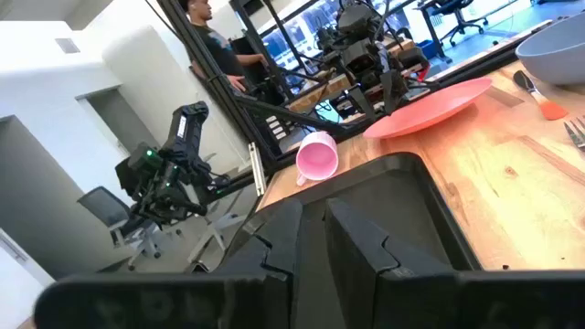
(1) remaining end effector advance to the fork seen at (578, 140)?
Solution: About 227 millimeters.
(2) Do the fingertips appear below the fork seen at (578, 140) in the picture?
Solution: Yes.
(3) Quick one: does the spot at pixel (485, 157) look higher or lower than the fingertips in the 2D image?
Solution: Higher.
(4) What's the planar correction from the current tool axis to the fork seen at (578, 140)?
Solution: Right by 314 millimeters, down by 37 millimeters.
